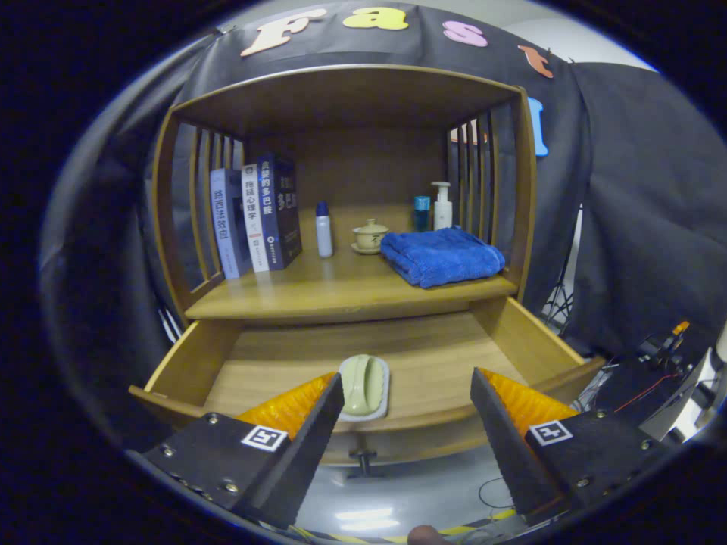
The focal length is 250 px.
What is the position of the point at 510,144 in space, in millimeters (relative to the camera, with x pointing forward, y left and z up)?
(587, -439, 481)

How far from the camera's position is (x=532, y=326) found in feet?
0.896

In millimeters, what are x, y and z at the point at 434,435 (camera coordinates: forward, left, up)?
(163, -54, -161)

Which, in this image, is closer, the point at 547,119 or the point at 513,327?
the point at 513,327

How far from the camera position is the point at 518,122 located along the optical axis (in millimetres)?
259

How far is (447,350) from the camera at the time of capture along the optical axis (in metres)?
0.368

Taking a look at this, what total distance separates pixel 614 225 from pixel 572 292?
48.0cm

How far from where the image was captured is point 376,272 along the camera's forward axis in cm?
45.0

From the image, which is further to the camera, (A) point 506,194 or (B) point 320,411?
(A) point 506,194

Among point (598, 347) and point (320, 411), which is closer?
point (320, 411)

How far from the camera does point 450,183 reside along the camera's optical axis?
0.588 m

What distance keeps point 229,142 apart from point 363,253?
1.509ft

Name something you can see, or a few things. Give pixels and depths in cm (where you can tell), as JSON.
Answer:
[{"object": "green scrub brush", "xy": [364, 387]}, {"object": "folded blue towel", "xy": [441, 257], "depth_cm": 35.6}, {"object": "saucer", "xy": [369, 251], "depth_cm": 54.9}, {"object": "small white bottle", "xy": [324, 229], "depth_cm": 53.7}, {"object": "countertop", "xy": [326, 291], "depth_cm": 37.7}, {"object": "pump bottle", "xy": [441, 205], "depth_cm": 54.5}]

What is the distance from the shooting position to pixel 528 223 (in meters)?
0.297

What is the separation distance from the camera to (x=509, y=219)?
67.4 cm

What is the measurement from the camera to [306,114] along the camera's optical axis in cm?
40.7

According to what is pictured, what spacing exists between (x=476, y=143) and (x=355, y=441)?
578 mm

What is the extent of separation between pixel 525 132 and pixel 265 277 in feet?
1.754
